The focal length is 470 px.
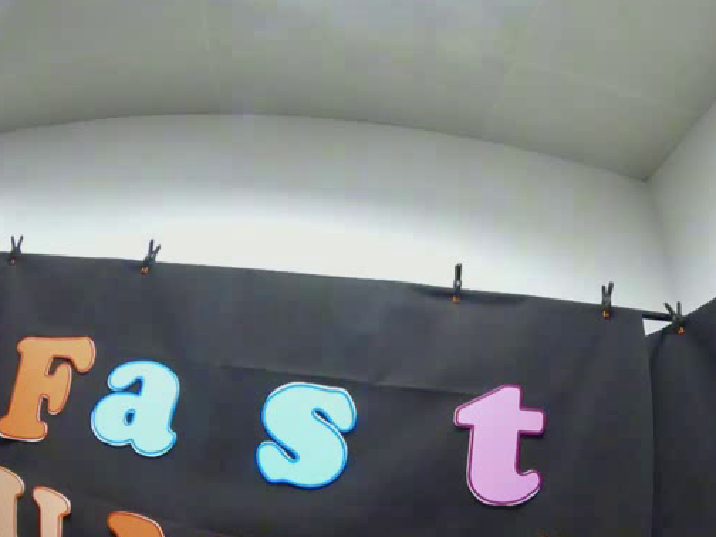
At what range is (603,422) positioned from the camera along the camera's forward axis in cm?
59.0

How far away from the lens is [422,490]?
572 millimetres

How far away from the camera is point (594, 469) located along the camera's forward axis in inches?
21.75

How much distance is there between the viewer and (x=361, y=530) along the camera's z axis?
54.1 centimetres

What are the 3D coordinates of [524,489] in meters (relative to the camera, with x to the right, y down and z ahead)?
(0.236, 0.344, 0.559)

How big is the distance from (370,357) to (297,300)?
0.156 metres

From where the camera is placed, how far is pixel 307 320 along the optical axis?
72.7 centimetres

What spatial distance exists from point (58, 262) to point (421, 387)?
0.723 metres

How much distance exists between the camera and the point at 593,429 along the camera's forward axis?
0.586 m

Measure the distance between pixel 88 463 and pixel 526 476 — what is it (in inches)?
26.48

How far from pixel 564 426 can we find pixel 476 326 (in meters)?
0.227

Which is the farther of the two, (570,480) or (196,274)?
(196,274)

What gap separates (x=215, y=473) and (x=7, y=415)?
1.396ft

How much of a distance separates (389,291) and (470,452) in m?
0.314

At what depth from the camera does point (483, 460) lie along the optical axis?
23.09 inches

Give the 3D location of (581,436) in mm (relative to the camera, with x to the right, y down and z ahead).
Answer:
(328, 264, 583)

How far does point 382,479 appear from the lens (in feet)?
1.920

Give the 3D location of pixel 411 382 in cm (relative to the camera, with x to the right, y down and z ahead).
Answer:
(7.9, 19.0, 67.2)

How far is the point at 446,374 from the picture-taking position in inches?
26.65
